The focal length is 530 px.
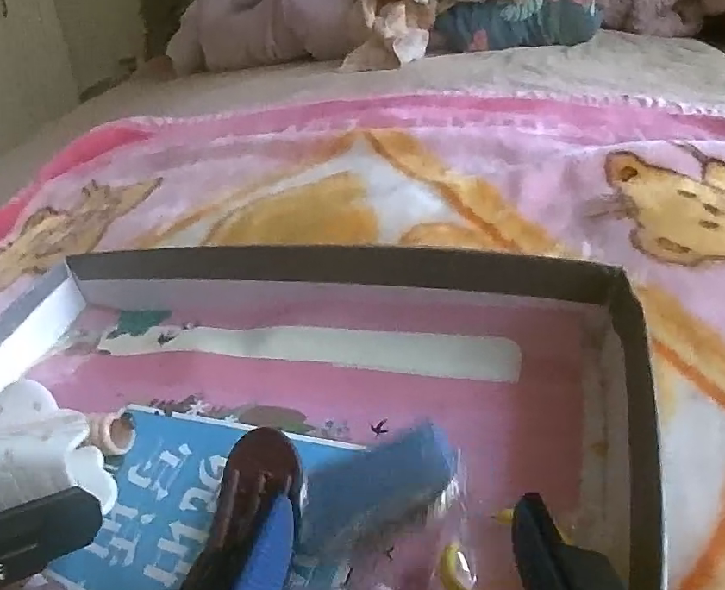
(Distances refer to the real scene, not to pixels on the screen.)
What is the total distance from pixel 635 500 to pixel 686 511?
3.5 centimetres

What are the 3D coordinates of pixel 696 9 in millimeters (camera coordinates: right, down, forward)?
(892, -848, 1108)

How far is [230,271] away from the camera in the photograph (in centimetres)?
25.1

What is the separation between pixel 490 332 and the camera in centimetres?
21.2

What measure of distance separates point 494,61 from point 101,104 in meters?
1.133

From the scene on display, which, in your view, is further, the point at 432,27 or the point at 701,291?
the point at 432,27

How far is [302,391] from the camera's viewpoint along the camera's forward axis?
20.8 centimetres

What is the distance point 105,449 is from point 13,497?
6.0 cm

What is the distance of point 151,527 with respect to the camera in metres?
0.160

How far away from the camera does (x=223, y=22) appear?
1.210 meters

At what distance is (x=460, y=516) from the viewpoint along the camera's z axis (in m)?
0.150

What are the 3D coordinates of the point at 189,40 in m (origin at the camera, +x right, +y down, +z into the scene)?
(-0.510, -0.759, 1.371)

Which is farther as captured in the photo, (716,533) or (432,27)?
(432,27)

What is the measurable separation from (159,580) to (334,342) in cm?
12.2

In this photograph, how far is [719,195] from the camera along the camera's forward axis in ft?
0.997

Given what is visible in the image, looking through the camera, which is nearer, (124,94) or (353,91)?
(353,91)

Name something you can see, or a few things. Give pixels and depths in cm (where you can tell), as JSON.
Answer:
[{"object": "small blue plastic box", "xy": [382, 489], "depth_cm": 13.4}, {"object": "brown hair clip", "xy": [257, 489]}, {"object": "blue printed card", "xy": [166, 498], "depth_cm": 16.9}]

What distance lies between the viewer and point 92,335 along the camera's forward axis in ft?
0.899
